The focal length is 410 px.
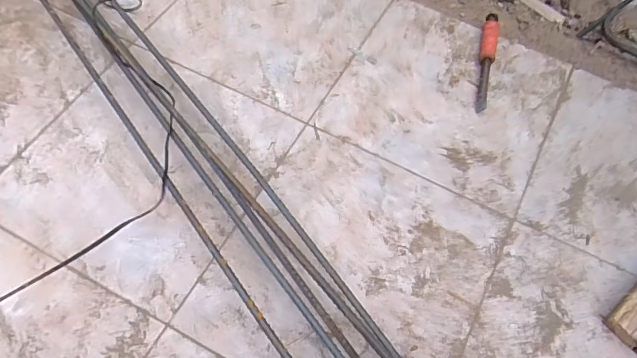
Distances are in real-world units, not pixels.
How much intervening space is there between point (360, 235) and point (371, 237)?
0.057 ft

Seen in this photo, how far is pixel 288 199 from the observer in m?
0.698

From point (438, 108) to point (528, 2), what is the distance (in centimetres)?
44.9

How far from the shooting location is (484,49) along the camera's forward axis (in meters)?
0.798

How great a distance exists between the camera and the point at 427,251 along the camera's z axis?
638 millimetres

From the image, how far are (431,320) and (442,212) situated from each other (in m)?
0.175

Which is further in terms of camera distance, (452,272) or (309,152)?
(309,152)

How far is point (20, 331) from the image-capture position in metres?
0.643

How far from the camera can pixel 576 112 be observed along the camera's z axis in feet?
2.435

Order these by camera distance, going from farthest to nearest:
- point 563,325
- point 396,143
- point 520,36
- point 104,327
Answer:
1. point 520,36
2. point 396,143
3. point 104,327
4. point 563,325

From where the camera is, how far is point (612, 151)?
702 mm

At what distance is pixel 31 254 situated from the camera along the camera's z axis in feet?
2.272

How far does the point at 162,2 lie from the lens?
943 mm

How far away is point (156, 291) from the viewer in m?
0.651

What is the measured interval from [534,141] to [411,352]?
440 millimetres

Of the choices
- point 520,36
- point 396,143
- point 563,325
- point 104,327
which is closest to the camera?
point 563,325

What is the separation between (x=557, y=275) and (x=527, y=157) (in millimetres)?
218

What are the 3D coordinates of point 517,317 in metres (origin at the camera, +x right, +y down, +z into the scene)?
(0.300, 0.208, 0.575)

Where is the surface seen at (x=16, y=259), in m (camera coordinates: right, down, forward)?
(-0.457, 0.126, 0.690)

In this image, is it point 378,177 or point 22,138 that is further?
point 22,138

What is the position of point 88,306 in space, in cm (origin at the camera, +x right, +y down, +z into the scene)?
(-33.5, 19.1, 64.9)

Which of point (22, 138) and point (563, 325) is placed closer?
point (563, 325)

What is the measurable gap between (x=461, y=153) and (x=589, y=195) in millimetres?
231
